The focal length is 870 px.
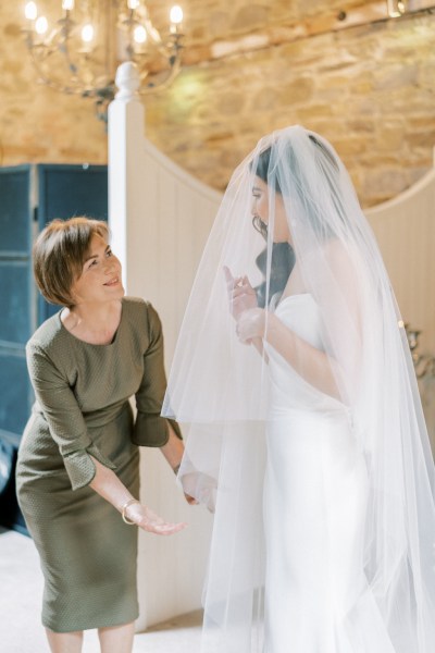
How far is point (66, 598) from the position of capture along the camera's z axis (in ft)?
7.97

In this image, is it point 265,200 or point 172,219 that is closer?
point 265,200

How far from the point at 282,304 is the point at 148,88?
333cm

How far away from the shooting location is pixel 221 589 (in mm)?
2184

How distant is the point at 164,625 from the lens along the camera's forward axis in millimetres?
3215

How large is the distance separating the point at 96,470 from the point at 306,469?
57cm

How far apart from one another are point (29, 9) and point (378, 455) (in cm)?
328

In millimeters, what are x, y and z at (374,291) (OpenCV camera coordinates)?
(375, -84, 2076)

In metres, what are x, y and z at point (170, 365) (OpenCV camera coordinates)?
(-0.18, 0.14, 3.22)

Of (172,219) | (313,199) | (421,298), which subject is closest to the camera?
(313,199)

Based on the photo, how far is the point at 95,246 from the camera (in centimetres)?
235

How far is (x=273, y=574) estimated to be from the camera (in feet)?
7.07

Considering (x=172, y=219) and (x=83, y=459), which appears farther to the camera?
(x=172, y=219)

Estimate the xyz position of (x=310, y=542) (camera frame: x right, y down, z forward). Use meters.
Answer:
(0.23, 0.53, 2.12)

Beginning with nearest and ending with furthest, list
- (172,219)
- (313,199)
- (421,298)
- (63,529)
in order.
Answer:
1. (313,199)
2. (63,529)
3. (172,219)
4. (421,298)

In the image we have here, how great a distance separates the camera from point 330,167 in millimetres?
2111

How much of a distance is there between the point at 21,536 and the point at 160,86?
2696 mm

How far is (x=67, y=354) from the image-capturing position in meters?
2.33

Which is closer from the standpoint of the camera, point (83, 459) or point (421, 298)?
point (83, 459)

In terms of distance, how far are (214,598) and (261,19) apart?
13.7 ft

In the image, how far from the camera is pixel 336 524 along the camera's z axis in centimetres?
212

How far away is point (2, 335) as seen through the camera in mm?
4305

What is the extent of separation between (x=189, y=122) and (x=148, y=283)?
3155 mm
